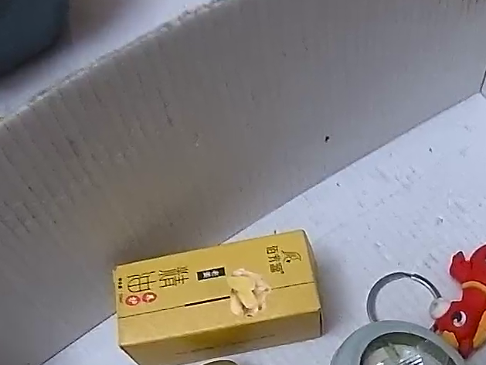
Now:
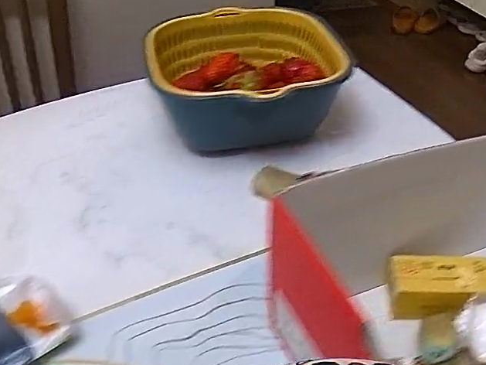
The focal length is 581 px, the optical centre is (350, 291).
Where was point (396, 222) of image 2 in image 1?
[85, 221]
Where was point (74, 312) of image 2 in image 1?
out of view
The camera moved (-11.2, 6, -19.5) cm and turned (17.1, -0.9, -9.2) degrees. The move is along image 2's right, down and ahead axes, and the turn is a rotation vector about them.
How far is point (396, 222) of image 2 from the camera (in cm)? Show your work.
Same point in image 1: (85, 221)
Lens distortion: too large to triangulate
Estimated depth ≈ 37.0 cm
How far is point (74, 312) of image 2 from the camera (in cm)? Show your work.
Same point in image 1: out of view, so can't triangulate
Estimated depth ≈ 36.8 cm
